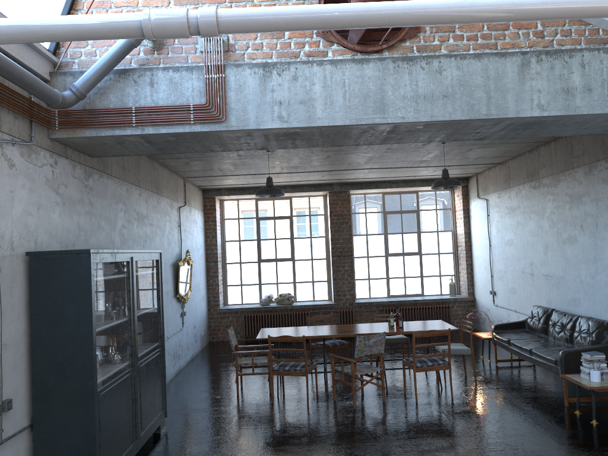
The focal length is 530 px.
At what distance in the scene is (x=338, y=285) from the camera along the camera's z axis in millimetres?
13485

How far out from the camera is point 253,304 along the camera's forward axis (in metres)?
14.2

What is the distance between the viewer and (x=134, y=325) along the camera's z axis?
576cm

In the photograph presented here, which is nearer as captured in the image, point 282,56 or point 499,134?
point 282,56

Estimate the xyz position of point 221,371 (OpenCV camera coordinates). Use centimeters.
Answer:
(-154, 270, 989)

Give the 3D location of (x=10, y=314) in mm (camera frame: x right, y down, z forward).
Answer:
(-2457, 729, 4415)

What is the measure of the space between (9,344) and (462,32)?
5138 millimetres

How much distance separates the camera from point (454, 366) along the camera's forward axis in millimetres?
9491

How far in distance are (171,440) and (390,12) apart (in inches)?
227

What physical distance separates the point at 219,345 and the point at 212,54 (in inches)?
353

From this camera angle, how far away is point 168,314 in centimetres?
950

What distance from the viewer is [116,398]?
16.9 feet

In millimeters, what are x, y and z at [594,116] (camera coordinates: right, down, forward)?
(2972, -1138, 5384)

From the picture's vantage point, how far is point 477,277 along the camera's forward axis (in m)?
13.1

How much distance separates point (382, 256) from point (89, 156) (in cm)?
944

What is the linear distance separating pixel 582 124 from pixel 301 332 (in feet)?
16.2

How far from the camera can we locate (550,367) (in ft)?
24.0

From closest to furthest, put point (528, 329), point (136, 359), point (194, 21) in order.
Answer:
point (194, 21)
point (136, 359)
point (528, 329)

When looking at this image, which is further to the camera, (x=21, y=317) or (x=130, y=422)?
(x=130, y=422)

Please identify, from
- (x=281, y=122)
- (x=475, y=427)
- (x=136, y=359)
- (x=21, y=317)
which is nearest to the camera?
(x=21, y=317)

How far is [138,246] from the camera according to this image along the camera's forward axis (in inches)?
313

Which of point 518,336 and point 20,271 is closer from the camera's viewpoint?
point 20,271

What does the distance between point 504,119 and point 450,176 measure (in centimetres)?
808
